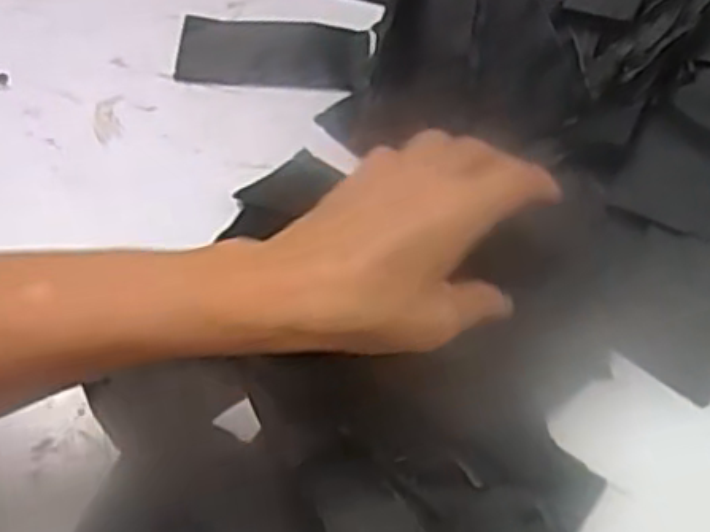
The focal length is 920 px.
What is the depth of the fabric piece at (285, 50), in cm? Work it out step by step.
Edges: (176, 51), (371, 60)
Physical span ≈ 12.0 cm
Span in pixels = √((371 - 176)² + (60 - 51)²) = 195 px
Depth = focal length · physical span / span in pixels = 920 · 12.0 / 195 = 56.6 cm
